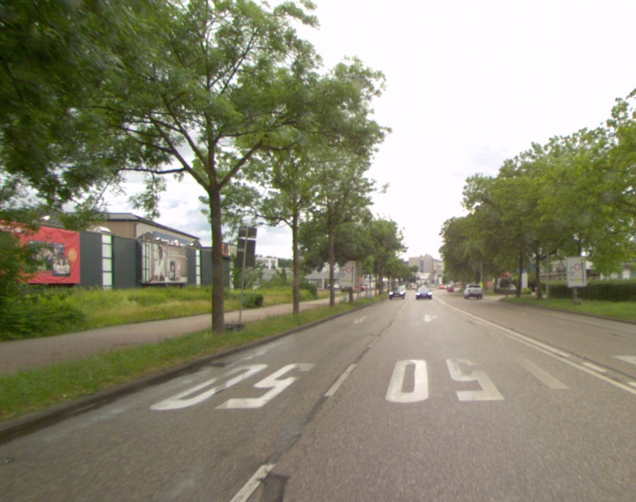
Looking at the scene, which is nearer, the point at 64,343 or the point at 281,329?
the point at 64,343

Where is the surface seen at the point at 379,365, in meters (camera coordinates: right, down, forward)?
(1.39, 2.43, 10.73)

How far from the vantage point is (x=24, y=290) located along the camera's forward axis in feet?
60.2

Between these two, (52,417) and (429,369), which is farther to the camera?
(429,369)

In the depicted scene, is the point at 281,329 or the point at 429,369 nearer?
the point at 429,369

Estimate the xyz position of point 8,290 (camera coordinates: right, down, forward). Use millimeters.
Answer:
(-9194, 1328, 18165)

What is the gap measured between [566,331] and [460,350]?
6687 millimetres

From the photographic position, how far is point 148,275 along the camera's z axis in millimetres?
44110

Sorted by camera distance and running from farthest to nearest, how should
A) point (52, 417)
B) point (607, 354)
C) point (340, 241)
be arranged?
1. point (340, 241)
2. point (607, 354)
3. point (52, 417)

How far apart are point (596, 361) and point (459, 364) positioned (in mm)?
2849

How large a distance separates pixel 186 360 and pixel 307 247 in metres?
31.0

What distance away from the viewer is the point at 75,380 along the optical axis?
30.3ft

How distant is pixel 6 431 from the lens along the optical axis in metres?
6.72

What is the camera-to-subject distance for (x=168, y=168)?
607 inches

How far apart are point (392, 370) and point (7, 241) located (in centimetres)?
1181

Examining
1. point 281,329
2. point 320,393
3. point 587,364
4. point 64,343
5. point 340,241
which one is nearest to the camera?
point 320,393

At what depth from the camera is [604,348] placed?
38.6 feet

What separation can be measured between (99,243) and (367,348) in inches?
1168

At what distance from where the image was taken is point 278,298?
42722 mm

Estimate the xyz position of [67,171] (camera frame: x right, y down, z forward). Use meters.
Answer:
(-3.52, -1.12, 8.61)

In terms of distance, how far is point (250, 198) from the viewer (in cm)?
2174

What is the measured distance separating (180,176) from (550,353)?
10.8 m

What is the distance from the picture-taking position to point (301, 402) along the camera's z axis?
7.84m
